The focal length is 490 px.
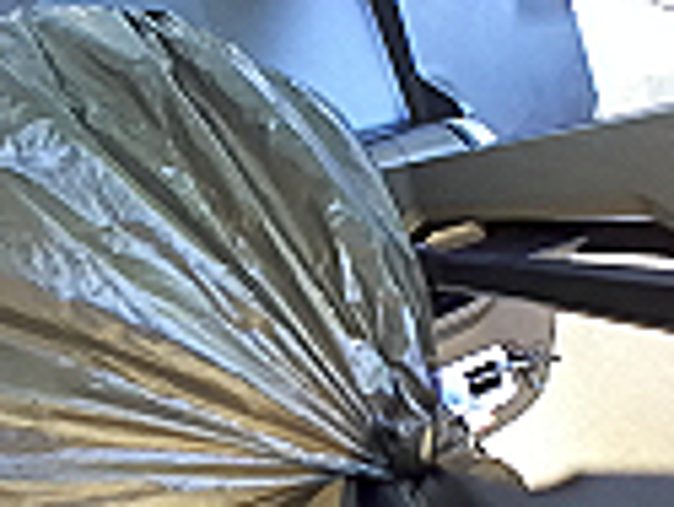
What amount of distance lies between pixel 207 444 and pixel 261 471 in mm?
14

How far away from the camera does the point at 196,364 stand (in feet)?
0.388

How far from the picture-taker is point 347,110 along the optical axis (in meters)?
0.507

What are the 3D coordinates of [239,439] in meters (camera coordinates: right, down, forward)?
(-0.023, 0.045, 0.116)

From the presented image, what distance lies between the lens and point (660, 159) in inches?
5.96

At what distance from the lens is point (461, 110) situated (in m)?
0.482

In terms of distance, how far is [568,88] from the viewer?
0.583m

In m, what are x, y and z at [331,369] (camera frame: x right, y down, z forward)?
(-0.002, 0.029, 0.123)

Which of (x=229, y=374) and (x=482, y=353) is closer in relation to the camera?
(x=229, y=374)

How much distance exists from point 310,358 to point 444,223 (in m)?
0.175

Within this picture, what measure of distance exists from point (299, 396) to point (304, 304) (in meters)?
0.023

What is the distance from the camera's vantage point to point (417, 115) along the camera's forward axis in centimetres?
51.7

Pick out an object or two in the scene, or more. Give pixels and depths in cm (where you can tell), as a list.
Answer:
- white label (482, 385): 51.9 cm
- trash bag (153, 256)

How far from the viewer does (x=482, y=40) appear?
54.1cm

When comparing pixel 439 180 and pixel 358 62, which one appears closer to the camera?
pixel 439 180

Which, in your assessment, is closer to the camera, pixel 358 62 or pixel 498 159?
pixel 498 159

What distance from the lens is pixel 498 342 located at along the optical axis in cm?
52.9
